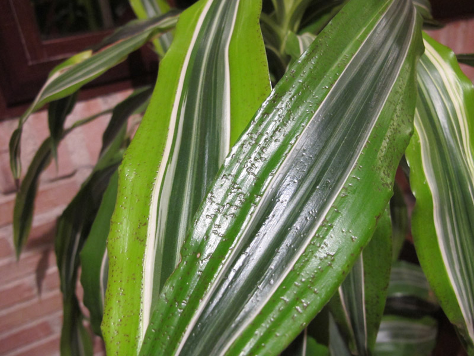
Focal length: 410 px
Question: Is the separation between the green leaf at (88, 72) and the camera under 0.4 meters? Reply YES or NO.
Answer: NO.

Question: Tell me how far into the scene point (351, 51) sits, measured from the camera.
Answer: Around 0.476 meters.

